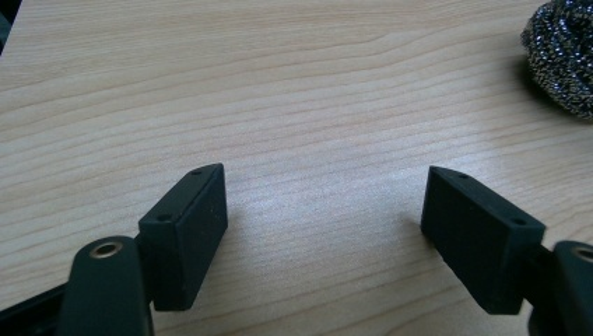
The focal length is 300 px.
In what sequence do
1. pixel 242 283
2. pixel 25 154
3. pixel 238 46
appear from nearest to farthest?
pixel 242 283
pixel 25 154
pixel 238 46

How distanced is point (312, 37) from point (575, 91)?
0.11 m

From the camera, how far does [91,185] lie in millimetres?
114

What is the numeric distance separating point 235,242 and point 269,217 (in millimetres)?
14

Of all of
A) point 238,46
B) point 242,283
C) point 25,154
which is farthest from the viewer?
point 238,46

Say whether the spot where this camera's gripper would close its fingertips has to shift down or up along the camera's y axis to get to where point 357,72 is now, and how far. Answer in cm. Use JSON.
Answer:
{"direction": "up", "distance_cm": 5.3}

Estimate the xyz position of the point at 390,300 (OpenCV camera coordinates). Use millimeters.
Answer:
(30, 42, 95)

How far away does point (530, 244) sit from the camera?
0.206 feet

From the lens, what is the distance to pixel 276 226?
107 mm

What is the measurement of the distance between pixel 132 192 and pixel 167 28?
9.5 cm

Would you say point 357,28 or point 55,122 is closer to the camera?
point 55,122

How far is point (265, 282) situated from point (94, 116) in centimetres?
10.2

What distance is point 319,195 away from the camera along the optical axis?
0.371ft

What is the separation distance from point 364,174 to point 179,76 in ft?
0.32

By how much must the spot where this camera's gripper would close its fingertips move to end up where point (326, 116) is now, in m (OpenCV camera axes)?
(0.003, -0.030, 0.018)

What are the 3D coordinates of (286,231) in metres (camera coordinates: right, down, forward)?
(-0.004, 0.022, 0.106)

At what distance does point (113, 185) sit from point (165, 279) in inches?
2.62

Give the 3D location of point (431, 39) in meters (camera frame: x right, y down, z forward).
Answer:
(0.070, -0.067, 0.157)

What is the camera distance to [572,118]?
132 mm

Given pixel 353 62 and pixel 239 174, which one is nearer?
pixel 239 174

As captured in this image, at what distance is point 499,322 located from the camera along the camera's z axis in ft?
0.28

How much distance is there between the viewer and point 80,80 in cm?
14.0

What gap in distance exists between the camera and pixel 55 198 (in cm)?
11.1

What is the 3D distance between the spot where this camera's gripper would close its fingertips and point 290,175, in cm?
1.3

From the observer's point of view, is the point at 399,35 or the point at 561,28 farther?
the point at 399,35

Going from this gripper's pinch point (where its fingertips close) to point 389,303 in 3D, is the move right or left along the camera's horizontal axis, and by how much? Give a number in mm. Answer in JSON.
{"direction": "right", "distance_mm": 20}

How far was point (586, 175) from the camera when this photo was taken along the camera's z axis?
118 millimetres
